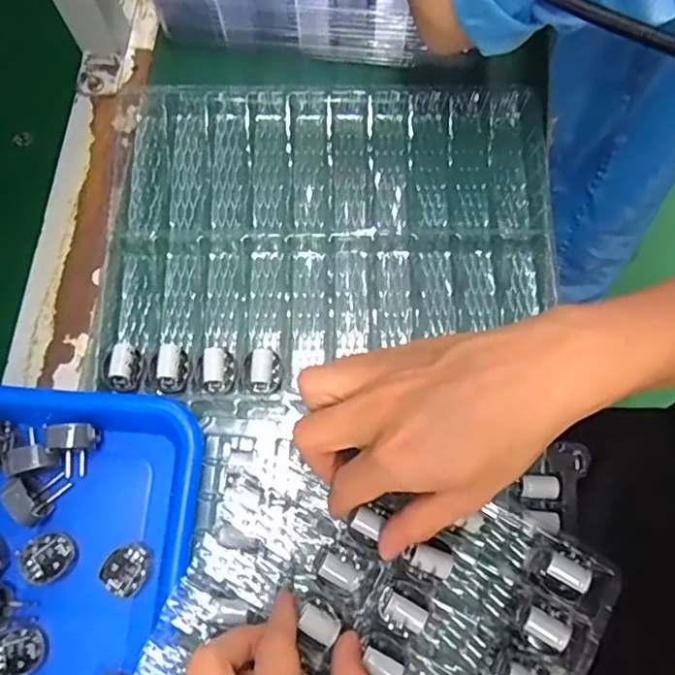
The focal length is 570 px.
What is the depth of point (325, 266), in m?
0.368
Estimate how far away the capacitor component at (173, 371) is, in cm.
34.7
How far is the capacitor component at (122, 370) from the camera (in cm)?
34.6
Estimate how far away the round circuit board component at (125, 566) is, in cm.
32.1
